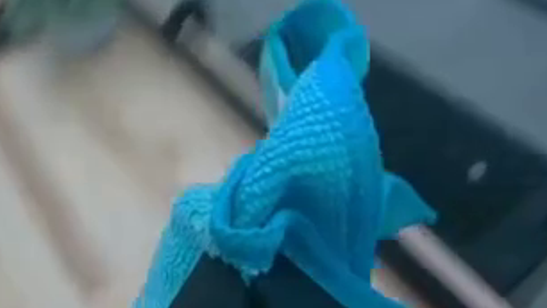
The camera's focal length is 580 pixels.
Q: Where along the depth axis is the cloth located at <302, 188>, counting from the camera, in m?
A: Around 0.108 meters.
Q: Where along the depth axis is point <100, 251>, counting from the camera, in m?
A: Around 0.512 meters.
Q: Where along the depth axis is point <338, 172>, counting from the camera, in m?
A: Around 0.110 meters.
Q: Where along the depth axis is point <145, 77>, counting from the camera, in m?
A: Around 0.650 meters.
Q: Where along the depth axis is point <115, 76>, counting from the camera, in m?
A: Around 0.655 meters.
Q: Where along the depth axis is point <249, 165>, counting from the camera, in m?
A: Around 0.110 meters.
